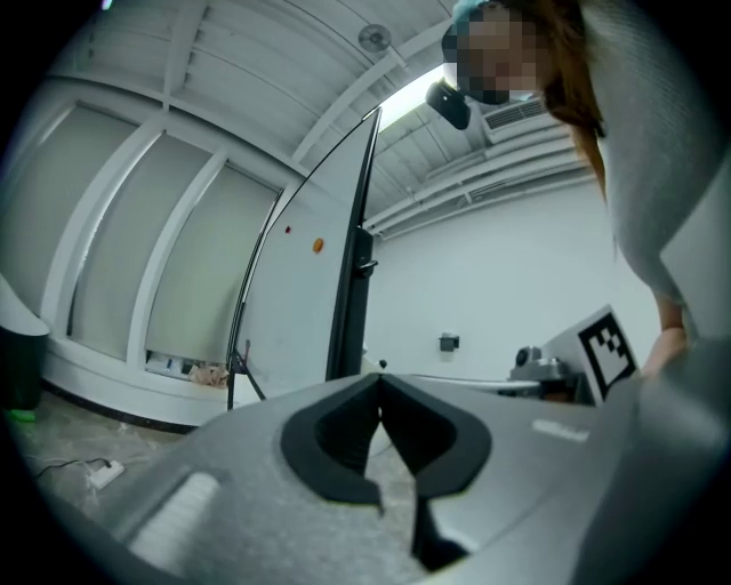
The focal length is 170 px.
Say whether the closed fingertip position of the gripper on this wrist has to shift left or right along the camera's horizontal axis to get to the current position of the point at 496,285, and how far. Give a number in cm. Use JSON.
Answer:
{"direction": "right", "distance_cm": 108.4}

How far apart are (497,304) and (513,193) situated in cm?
113.7

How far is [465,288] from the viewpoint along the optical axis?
152.6cm

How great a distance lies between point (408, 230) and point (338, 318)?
2.174 metres

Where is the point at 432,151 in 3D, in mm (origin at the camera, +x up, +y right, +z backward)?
(1407, 602, -1411)

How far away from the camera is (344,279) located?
0.196 meters

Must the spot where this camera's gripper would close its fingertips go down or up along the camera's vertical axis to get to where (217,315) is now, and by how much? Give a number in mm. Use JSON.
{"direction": "down", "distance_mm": 150}

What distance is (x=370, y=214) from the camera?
2.276 metres

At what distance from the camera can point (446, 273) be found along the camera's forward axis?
1.707m

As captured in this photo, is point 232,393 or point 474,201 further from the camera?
point 474,201

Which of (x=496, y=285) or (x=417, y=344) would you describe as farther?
(x=417, y=344)

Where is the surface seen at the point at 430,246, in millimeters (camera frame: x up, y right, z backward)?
(522, 675, -1935)

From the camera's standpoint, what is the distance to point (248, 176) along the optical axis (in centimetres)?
141.8

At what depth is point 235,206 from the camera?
131.8 centimetres

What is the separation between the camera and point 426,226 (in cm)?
204.3

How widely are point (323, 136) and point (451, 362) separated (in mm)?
2495

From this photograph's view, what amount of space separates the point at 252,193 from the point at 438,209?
6.903 feet

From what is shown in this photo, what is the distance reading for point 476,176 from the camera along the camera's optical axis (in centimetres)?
138.7

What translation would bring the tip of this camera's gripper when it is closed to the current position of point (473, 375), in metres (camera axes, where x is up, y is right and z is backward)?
(-0.660, 0.838, -1.134)

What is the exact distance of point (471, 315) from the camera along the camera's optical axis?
4.651 ft

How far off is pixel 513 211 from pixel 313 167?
2.161 m

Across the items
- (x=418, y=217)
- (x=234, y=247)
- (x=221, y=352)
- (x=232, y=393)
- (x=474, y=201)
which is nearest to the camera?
(x=232, y=393)

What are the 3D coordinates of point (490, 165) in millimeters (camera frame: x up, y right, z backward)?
(1091, 1023, -1124)

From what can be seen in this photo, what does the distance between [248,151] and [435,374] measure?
290.9 centimetres

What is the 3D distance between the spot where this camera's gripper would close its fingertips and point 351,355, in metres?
0.075

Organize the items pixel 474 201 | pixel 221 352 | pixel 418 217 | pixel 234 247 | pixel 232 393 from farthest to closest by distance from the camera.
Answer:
pixel 418 217 > pixel 474 201 > pixel 234 247 > pixel 221 352 > pixel 232 393
